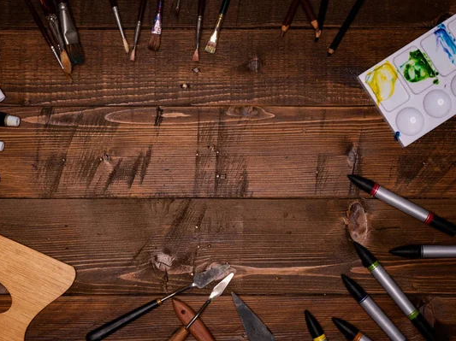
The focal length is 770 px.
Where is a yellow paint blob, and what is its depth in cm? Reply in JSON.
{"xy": [382, 81], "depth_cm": 100.3}
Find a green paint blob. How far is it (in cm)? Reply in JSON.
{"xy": [418, 67], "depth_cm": 100.5}
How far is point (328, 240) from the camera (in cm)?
99.7
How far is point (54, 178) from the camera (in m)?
0.996
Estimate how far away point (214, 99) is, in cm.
100.3
